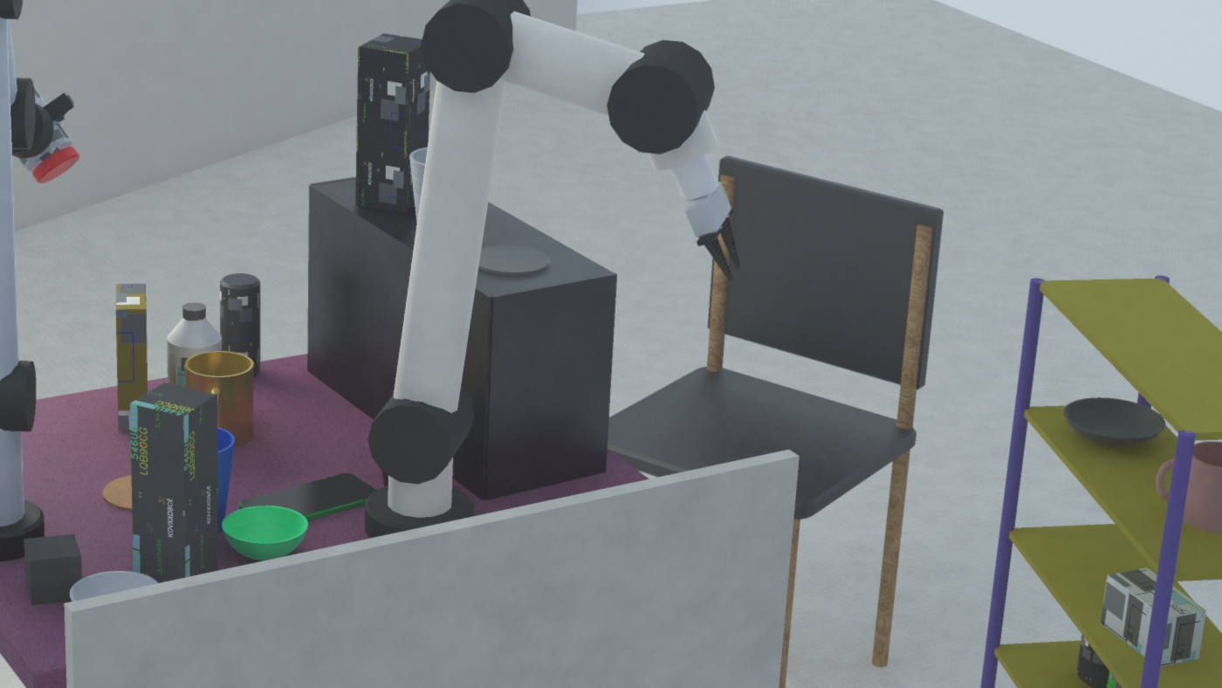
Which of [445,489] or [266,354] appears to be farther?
[266,354]

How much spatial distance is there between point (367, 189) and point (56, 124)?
1.313ft

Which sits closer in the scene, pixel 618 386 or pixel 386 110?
pixel 386 110

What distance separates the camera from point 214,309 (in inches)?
232.74

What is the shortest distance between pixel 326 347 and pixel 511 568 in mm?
727

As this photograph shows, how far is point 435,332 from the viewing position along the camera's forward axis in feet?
9.398

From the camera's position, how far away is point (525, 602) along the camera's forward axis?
276.1 centimetres

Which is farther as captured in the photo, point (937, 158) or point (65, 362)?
point (937, 158)

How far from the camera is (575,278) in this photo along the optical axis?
10.038 feet

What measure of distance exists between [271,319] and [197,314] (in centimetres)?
265.0

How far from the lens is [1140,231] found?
22.250ft

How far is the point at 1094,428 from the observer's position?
3560 mm

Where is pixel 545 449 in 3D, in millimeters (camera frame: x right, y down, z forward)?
(-80, 128, 3111)

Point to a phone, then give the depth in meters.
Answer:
(318, 496), 3.053 meters

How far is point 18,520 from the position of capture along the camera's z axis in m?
2.891

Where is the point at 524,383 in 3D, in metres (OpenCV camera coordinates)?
(-0.104, 0.048, 3.057)

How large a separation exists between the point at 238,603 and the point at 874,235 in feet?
6.355

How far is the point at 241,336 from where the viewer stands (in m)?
3.362
